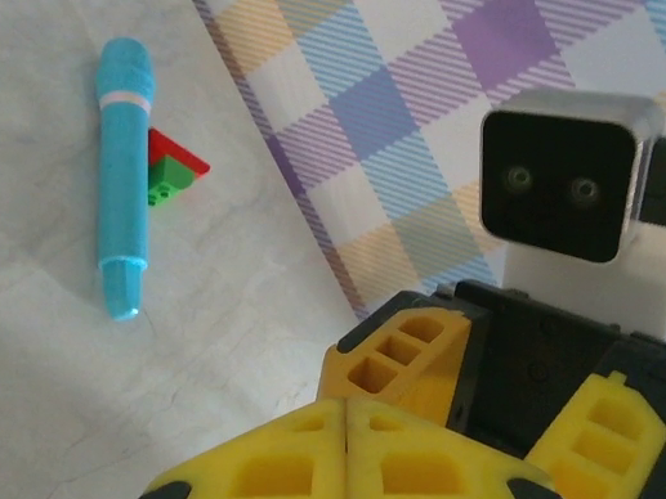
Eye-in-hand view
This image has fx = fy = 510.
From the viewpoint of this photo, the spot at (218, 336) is 0.424 meters away.
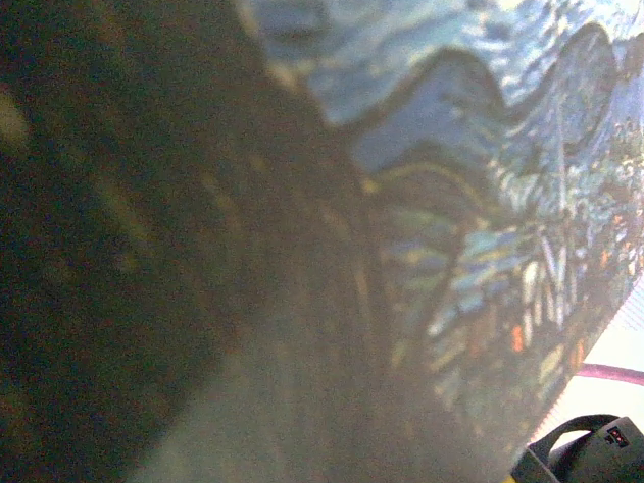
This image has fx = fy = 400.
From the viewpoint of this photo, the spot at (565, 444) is 0.222 meters away.
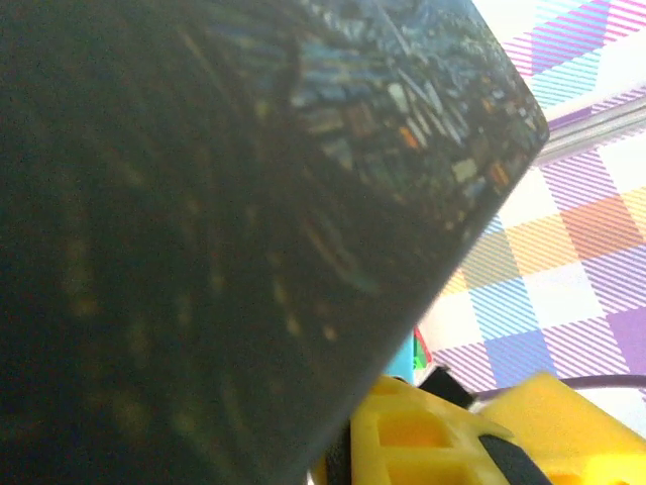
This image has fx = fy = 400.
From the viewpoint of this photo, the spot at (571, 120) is 0.657 meters away.
